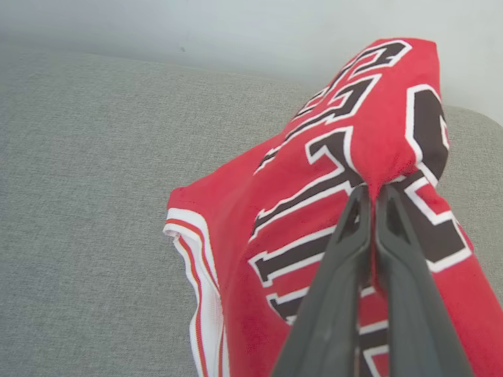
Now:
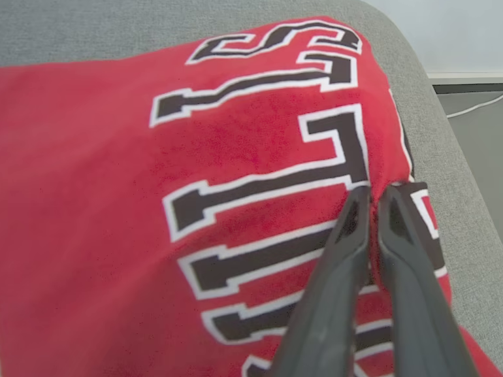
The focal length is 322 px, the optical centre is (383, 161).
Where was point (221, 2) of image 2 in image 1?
hidden
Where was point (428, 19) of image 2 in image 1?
out of view
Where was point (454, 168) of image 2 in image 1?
out of view
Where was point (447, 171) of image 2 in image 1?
out of view
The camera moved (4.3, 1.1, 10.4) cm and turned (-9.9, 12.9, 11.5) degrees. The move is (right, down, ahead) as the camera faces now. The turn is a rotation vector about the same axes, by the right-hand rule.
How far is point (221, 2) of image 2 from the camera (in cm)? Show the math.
Match in image 1: hidden, so can't triangulate
Estimated depth ≈ 26.1 cm
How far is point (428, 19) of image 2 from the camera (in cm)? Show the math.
Match in image 1: out of view, so can't triangulate
Estimated depth ≈ 52.4 cm
